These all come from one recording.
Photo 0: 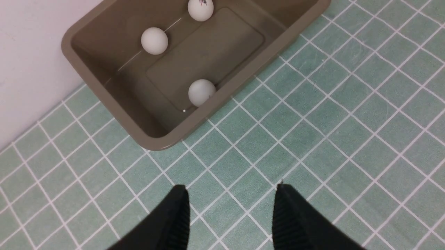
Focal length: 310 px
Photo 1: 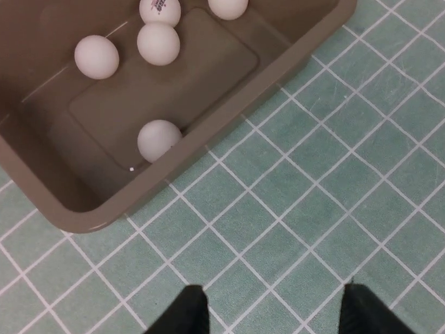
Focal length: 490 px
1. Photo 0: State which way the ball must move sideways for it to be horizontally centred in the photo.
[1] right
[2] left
[1] right
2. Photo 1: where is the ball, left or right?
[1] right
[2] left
[2] left
